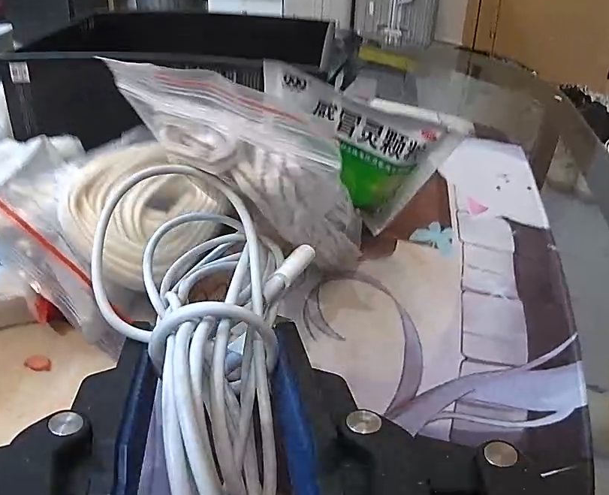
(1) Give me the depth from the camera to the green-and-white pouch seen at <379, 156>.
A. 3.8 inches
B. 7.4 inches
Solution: B
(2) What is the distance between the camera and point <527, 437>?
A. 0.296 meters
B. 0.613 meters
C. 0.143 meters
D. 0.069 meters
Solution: C
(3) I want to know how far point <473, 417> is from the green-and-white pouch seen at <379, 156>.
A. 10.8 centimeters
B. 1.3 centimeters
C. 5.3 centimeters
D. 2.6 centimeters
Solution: A
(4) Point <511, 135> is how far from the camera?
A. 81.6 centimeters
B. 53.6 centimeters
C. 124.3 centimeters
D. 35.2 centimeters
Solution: D
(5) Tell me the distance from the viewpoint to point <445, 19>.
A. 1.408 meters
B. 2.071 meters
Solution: B
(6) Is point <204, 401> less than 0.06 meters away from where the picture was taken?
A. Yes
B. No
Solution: B
